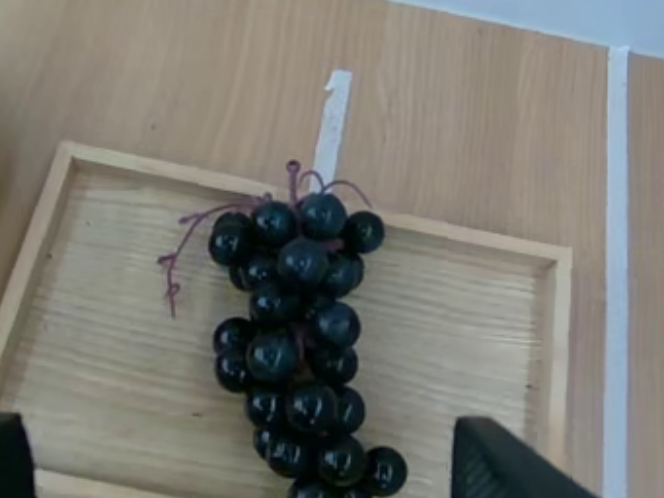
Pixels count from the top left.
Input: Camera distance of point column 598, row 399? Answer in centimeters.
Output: Roughly 37.5 centimeters from the viewpoint.
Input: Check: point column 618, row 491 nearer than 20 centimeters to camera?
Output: no
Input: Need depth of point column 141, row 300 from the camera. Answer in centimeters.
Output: Depth: 36.0 centimeters.
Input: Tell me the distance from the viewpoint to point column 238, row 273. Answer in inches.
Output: Estimated at 13.9 inches.
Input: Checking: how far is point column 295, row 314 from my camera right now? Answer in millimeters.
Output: Roughly 320 millimeters.
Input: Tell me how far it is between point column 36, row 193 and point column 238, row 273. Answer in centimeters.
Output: Roughly 11.9 centimeters.
